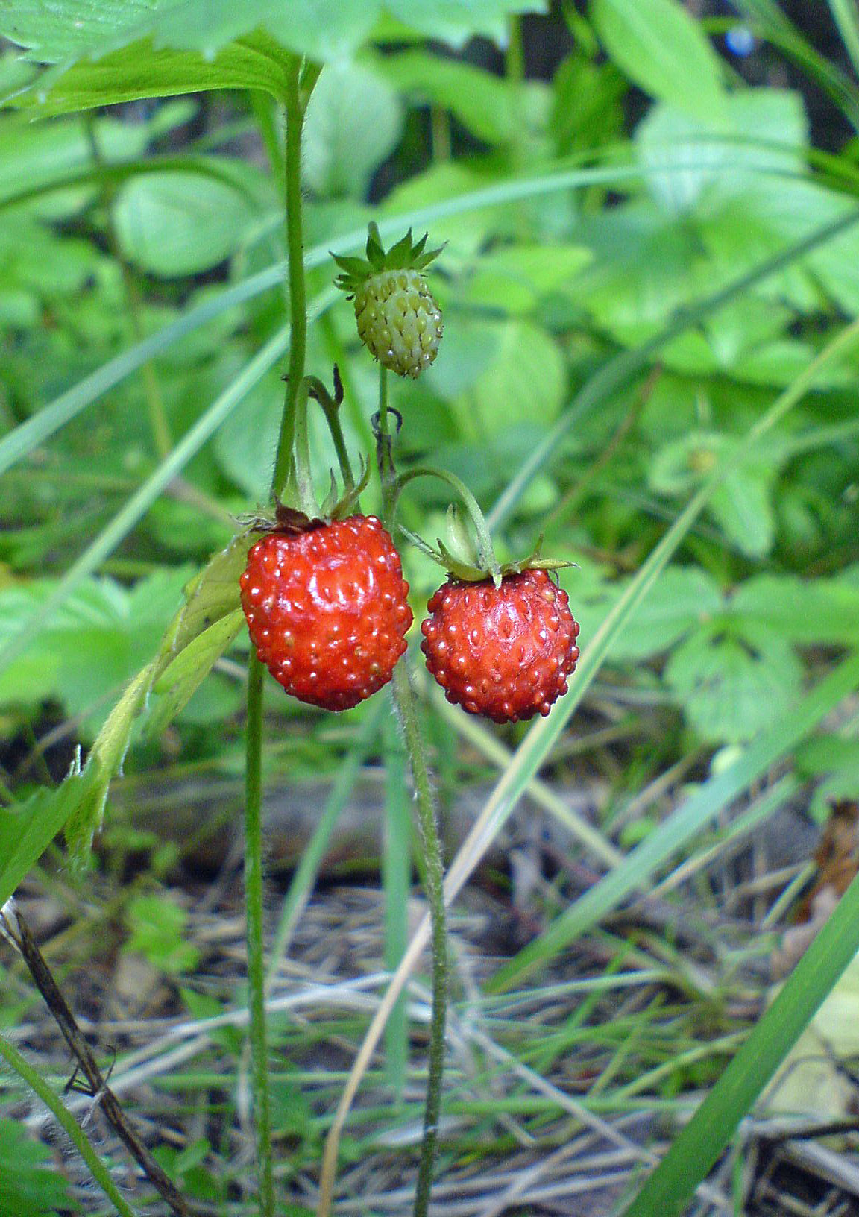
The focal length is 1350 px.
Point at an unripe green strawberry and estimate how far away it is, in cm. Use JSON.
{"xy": [394, 303], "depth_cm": 9.7}
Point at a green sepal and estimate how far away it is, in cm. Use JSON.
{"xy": [465, 555], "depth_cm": 10.7}
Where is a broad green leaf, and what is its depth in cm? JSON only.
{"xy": [183, 684], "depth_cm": 10.1}
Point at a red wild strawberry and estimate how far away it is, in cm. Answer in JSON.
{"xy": [327, 608], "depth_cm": 9.6}
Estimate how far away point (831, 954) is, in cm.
11.0
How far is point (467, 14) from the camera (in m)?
0.085
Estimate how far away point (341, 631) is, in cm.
9.7
